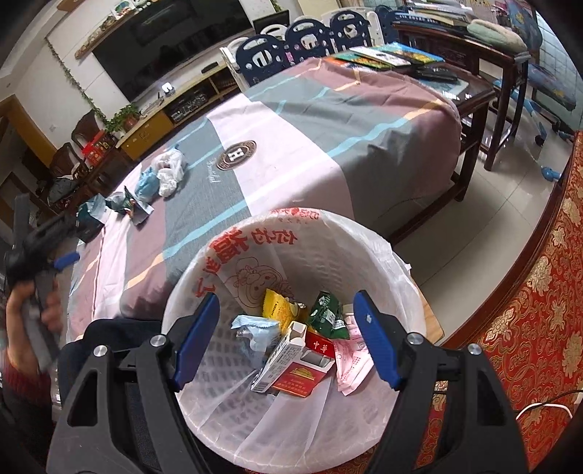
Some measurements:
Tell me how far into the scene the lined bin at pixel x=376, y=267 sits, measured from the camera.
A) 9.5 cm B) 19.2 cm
B
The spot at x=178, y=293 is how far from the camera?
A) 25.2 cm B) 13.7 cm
A
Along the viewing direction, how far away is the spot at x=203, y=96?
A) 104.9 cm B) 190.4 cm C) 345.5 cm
B
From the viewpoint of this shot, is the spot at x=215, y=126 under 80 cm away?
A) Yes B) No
A
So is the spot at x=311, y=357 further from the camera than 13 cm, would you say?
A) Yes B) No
A
